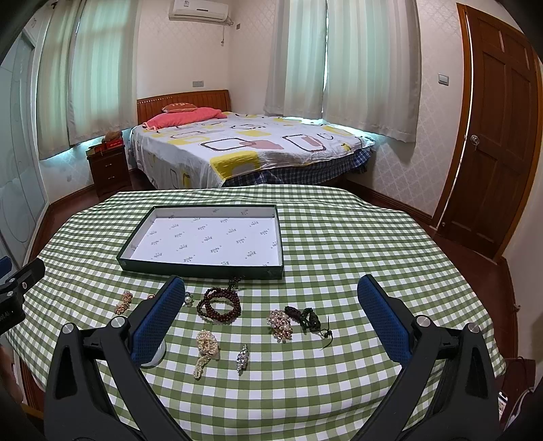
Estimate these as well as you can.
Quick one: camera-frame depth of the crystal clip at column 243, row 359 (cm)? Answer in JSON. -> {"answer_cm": 22.7}
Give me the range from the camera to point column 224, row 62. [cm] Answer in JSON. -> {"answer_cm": 239.4}
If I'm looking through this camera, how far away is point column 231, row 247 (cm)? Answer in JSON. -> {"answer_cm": 42.8}
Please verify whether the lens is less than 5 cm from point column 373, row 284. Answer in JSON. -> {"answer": false}
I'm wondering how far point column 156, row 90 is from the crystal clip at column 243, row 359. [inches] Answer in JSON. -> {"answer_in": 113.3}
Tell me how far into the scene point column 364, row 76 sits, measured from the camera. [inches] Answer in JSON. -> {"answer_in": 50.4}
